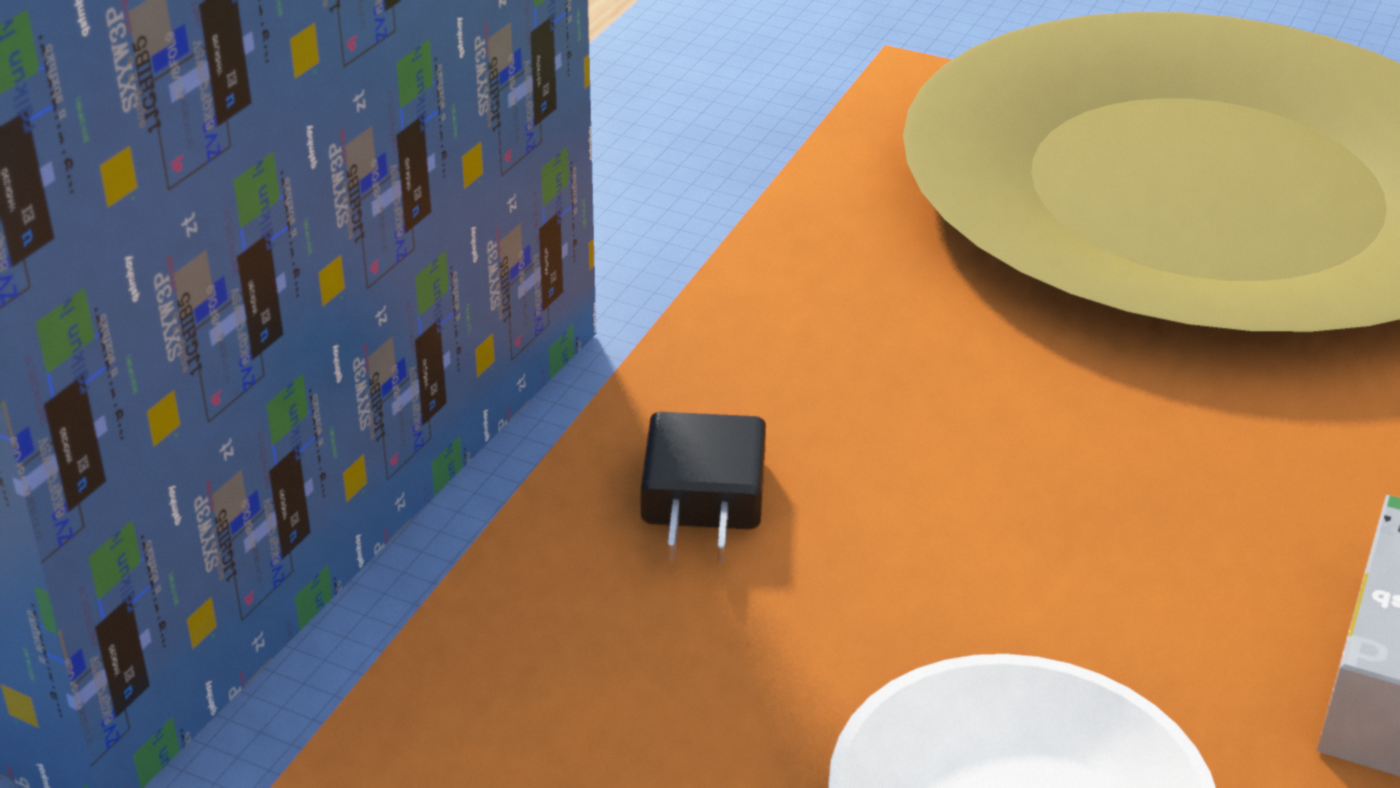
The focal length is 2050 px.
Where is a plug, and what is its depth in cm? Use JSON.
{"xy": [703, 473], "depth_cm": 53.7}
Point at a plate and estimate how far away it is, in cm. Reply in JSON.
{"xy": [1175, 166], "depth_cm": 68.6}
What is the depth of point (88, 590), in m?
0.43
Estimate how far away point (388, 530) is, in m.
0.54
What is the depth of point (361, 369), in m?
0.50
